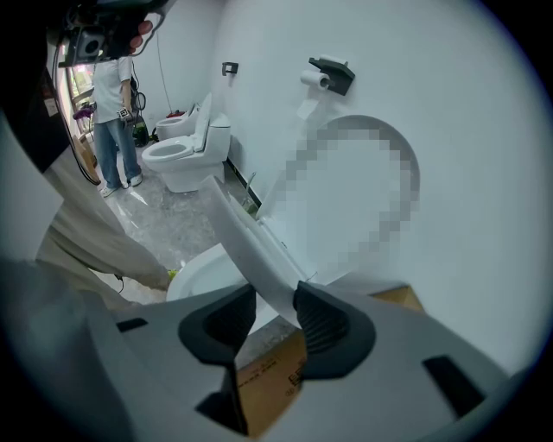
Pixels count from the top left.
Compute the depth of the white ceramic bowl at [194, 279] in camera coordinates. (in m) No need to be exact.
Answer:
It's roughly 0.42 m from the lens.
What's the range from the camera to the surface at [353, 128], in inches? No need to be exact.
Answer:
It's roughly 10 in from the lens.
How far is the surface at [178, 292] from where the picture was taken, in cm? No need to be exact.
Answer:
Estimated at 36 cm.
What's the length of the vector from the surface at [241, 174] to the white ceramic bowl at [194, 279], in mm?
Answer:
The distance is about 1109 mm.
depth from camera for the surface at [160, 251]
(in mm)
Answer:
The depth is 735 mm.
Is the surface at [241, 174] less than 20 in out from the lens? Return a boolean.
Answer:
False
